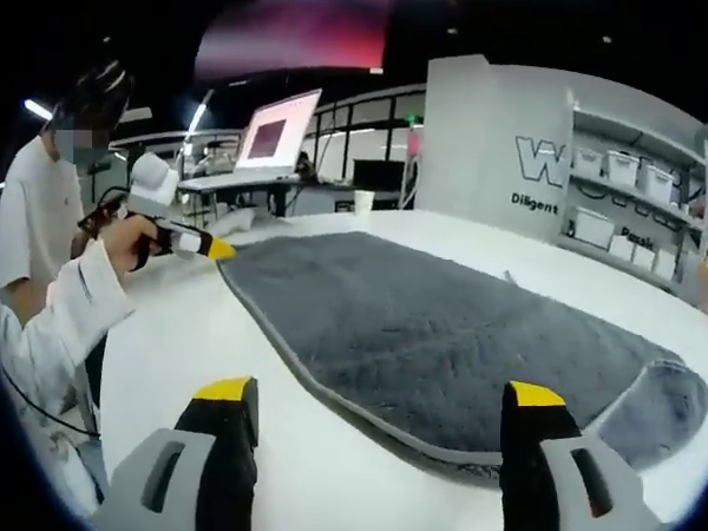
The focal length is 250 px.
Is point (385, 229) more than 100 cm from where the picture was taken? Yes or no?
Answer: no
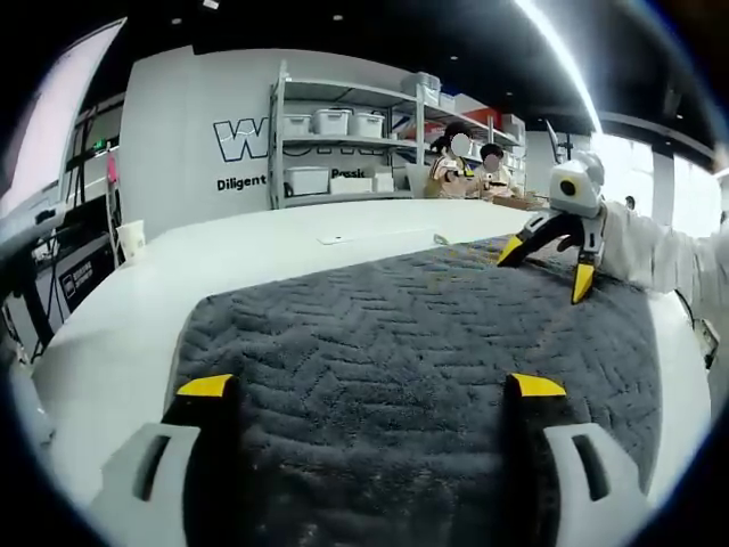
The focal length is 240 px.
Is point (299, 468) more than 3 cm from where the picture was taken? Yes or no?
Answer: yes
